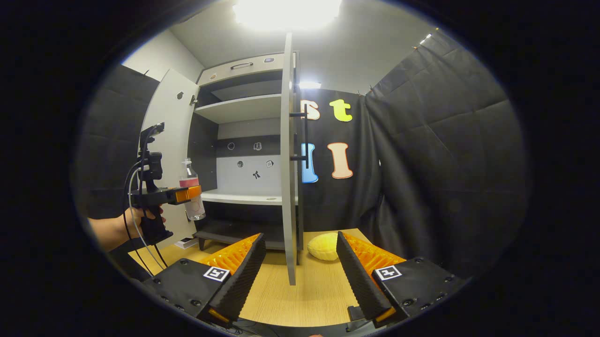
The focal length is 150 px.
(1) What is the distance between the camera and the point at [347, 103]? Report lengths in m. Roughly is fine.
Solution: around 1.18 metres
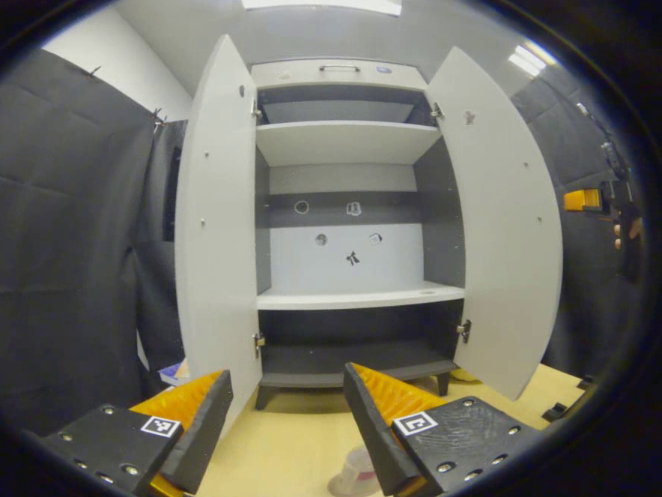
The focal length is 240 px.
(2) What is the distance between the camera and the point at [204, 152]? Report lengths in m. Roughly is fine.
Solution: around 0.25 metres
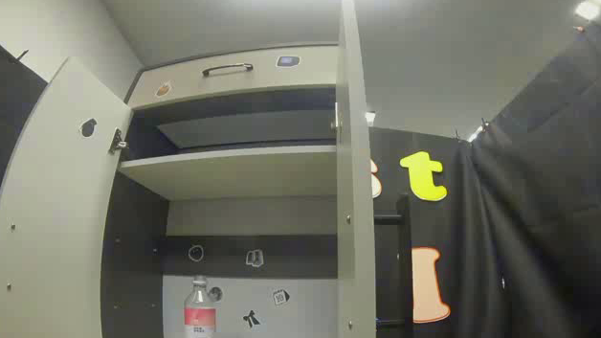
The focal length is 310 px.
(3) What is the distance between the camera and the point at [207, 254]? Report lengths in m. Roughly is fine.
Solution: around 0.76 metres
